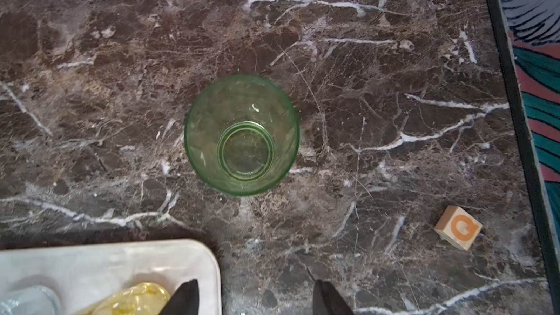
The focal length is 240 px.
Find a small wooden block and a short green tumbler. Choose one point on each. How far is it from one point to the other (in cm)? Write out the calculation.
Small wooden block: pixel (456, 227), depth: about 23.7 cm
Short green tumbler: pixel (241, 128), depth: about 26.2 cm
Gap in the image plane: about 23.7 cm
Depth gap = 26.2 - 23.7 = 2.5 cm
Total distance = sqrt(gap in the image plane^2 + depth gap^2) = sqrt(23.7^2 + 2.5^2) = 23.8 cm
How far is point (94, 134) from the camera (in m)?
0.262
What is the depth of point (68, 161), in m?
0.259
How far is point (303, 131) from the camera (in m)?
0.263
